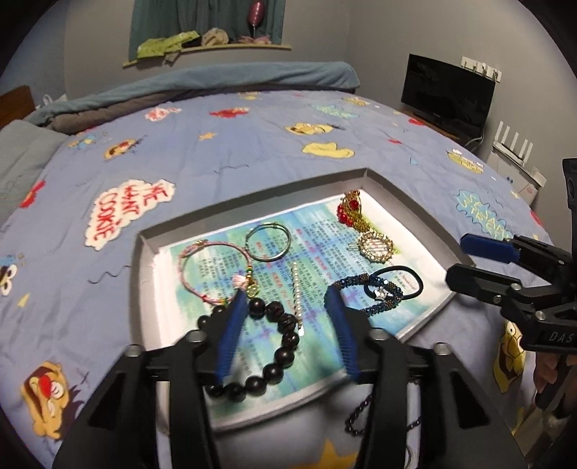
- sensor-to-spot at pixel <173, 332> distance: 15cm
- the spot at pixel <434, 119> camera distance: 115cm
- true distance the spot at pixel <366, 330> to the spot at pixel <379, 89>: 217cm
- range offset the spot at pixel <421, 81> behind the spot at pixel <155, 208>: 82cm
